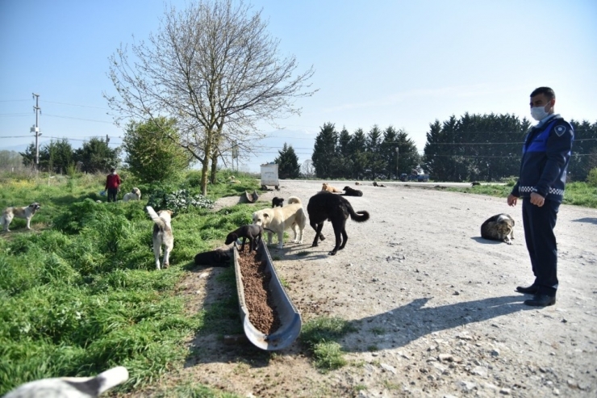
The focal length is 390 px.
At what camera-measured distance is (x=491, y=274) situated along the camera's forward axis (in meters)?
5.98

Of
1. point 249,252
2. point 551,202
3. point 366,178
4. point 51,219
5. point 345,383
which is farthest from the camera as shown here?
point 366,178

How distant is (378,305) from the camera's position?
472cm

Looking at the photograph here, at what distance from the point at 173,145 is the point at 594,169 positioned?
31.7 m

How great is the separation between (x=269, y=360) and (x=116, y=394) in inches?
48.9

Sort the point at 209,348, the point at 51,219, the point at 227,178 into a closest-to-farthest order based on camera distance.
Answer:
the point at 209,348
the point at 51,219
the point at 227,178

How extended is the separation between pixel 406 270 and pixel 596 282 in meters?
2.62

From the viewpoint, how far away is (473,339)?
3779 millimetres

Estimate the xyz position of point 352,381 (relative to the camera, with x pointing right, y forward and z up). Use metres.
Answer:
(0.44, 3.10, -1.46)

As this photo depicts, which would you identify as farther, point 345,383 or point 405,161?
point 405,161

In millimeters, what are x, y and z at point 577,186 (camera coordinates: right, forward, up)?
(19528, 27141, 904)

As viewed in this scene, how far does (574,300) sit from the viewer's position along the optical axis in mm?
4738

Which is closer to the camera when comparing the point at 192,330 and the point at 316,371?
the point at 316,371

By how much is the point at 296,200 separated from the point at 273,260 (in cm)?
210

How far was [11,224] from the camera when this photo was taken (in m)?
13.6

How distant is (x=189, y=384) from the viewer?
304cm

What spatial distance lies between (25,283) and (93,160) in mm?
43695

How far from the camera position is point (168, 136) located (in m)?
16.2

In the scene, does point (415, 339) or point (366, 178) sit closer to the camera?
point (415, 339)

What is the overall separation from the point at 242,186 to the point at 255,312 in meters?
18.0

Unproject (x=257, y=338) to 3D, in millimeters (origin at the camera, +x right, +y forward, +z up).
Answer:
(-383, 3641, -1312)

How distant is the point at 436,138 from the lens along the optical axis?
60688 mm

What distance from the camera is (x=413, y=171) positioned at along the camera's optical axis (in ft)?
174
